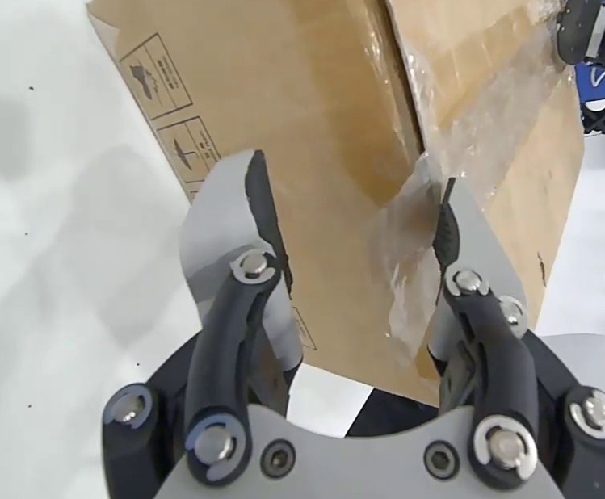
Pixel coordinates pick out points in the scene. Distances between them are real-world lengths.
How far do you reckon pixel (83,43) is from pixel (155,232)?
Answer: 10.4 cm
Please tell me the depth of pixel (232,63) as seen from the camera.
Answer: 14.7 cm
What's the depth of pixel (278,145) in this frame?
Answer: 15.8 cm
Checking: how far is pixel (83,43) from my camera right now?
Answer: 19.4 cm
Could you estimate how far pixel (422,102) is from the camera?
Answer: 11.9 cm
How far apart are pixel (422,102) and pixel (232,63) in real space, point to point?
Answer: 7.7 cm
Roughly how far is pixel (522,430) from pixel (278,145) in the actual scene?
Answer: 12.8 cm
